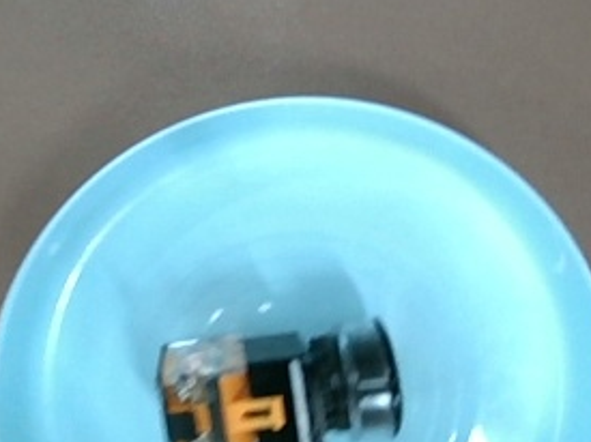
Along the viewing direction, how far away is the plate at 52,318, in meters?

0.250 m from the camera.

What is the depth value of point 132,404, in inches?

I'd say 10.3 in.

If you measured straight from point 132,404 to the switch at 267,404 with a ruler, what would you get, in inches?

Somewhere around 2.1 in.

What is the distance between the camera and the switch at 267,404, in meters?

Maybe 0.233 m.

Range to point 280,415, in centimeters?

I'd say 23.3 cm.

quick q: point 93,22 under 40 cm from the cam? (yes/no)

yes

